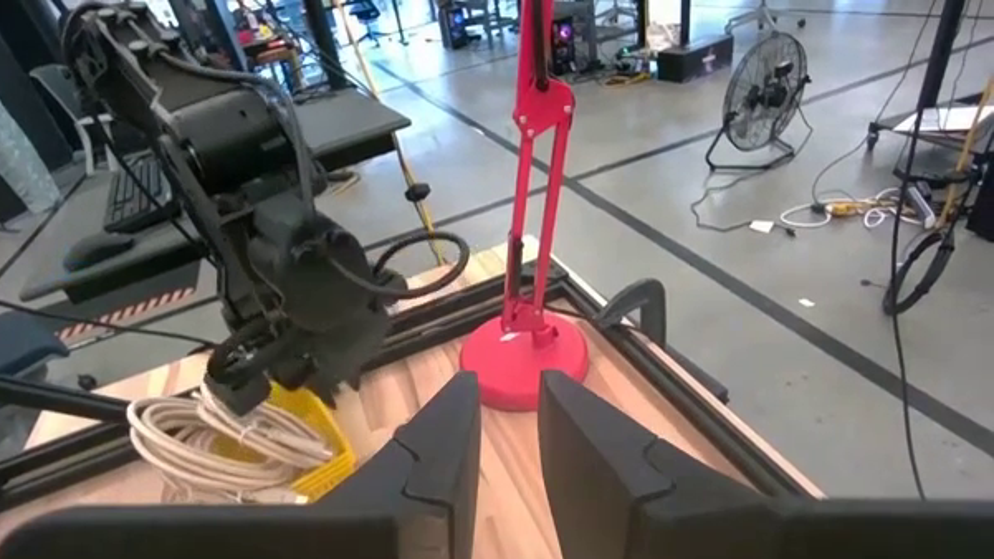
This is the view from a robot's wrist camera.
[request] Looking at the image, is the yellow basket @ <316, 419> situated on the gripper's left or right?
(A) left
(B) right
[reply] (A) left
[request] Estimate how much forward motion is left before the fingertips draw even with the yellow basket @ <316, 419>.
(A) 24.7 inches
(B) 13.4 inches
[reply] (B) 13.4 inches
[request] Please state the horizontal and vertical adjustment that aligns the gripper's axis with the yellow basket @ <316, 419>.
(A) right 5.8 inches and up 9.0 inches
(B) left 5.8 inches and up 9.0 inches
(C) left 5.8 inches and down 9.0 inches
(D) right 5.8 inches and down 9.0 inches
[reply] (C) left 5.8 inches and down 9.0 inches
